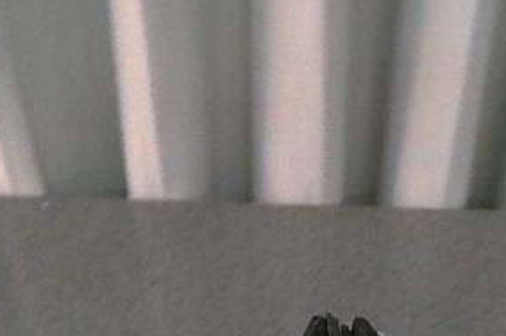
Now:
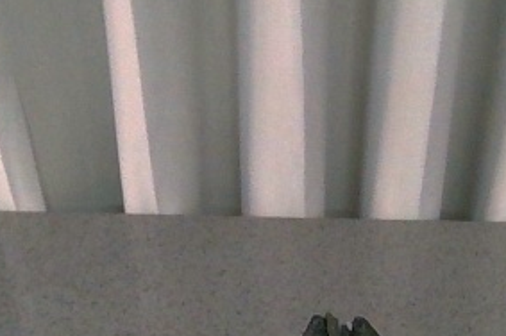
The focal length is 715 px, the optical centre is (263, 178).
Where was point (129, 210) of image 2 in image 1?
[134, 195]
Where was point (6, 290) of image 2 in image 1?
[2, 283]
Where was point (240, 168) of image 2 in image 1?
[252, 153]
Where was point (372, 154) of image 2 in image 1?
[395, 139]
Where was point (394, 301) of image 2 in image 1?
[420, 299]
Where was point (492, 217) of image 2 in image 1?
out of view
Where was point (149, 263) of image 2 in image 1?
[155, 255]
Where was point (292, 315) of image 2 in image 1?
[310, 314]
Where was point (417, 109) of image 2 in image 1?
[446, 92]
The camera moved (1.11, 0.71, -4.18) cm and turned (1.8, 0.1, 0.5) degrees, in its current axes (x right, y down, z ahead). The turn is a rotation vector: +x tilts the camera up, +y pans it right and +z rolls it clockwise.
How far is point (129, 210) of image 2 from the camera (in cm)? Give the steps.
In image 1: (134, 195)
Lens distortion: small
Corrected for the turn = (134, 195) rotated by (-1.8, -0.1, -0.5) degrees = (133, 219)
Disparity in y = 219 − 210 = 9 px, too small to triangulate
Depth ≈ 66.6 cm
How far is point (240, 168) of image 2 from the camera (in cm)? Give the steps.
In image 1: (252, 153)
Lens distortion: small
Corrected for the turn = (252, 153) rotated by (-1.8, -0.1, -0.5) degrees = (251, 176)
Disparity in x = 251 − 240 = 11 px
Pixels from centre = 251 − 263 = -12 px
Depth = (focal length × move right − pixels from centre × move ahead) / disparity = (715 × 1.11 − (-12) × (-4.18)) / 11 = (793.65 − 50.16) / 11 = 743.49 / 11 = 67.6 cm
